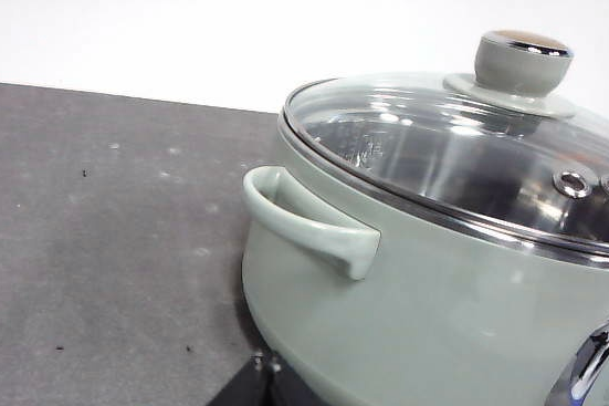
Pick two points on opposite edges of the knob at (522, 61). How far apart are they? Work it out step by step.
True span ≈ 3.2 cm
Edge pixels: (515, 94), (529, 33)
Apparent span = √((529 - 515)² + (94 - 33)²) = 63 px
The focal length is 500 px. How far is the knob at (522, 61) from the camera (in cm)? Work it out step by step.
Distance from the camera = focal length × true span / apparent span = 500 × 3.2 / 63 = 25.4 cm
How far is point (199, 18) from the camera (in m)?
0.70
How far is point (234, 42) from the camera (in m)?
0.73
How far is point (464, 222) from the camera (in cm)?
19.4
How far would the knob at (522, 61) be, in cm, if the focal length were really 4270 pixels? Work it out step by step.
Distance from the camera = focal length × true span / apparent span = 4270 × 3.2 / 63 = 216.9 cm
